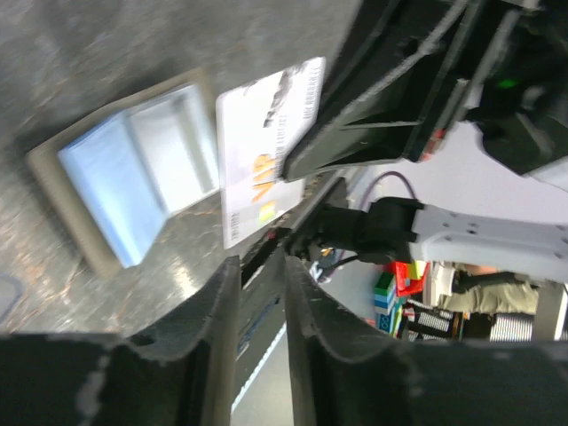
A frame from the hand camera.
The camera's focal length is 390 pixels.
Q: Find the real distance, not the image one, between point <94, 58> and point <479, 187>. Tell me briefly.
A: roughly 72 cm
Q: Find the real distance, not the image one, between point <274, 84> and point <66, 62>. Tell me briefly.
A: roughly 17 cm
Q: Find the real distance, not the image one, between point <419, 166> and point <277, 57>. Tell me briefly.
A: roughly 46 cm
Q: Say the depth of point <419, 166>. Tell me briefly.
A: 80 cm, roughly.
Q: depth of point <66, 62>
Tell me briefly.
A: Estimated at 24 cm.
